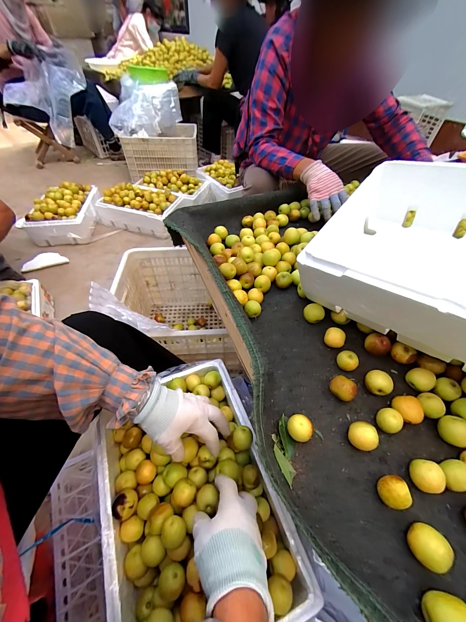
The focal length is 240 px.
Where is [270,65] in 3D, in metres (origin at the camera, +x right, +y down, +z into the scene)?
(0.097, -0.632, 0.631)

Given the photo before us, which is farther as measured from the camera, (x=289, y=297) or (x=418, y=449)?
(x=289, y=297)

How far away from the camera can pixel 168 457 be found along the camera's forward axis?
1.314ft

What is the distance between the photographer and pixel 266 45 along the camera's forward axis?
0.620m

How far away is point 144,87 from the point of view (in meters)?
1.764

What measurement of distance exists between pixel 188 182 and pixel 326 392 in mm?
1427

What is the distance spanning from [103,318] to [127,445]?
0.230 meters

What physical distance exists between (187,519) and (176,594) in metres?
0.075

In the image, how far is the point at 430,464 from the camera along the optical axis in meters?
0.282

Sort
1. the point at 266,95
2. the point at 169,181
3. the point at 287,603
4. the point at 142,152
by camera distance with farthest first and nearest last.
the point at 142,152 > the point at 169,181 > the point at 266,95 > the point at 287,603

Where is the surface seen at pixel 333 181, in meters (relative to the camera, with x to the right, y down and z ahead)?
(0.248, -0.320, 0.603)

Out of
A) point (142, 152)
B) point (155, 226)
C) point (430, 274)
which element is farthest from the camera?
point (142, 152)

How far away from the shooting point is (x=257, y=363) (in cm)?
33.5

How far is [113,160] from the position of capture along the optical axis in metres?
2.162

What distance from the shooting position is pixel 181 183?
1.443m

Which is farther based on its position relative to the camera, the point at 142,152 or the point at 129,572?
the point at 142,152

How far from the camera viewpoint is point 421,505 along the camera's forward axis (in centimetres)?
27.7

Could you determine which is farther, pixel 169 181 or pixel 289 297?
pixel 169 181

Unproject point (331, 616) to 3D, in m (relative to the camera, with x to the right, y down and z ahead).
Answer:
(0.170, 0.526, 0.419)

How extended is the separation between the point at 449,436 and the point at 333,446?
5.86 inches

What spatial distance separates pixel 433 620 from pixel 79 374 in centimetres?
41.6

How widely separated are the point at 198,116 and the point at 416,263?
224.8cm

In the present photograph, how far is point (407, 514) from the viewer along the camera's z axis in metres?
0.274
